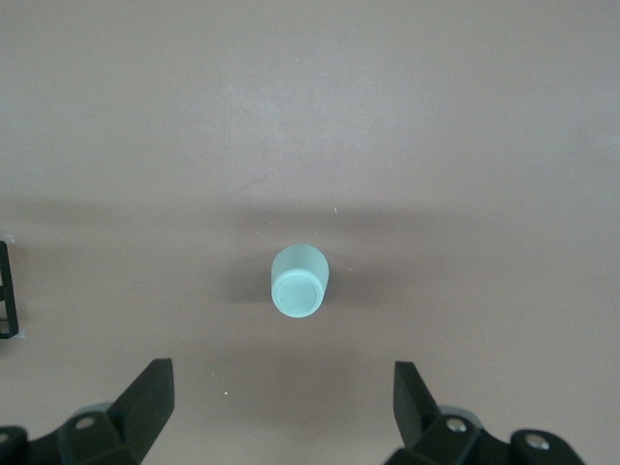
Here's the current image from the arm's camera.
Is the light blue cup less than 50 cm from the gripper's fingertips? Yes.
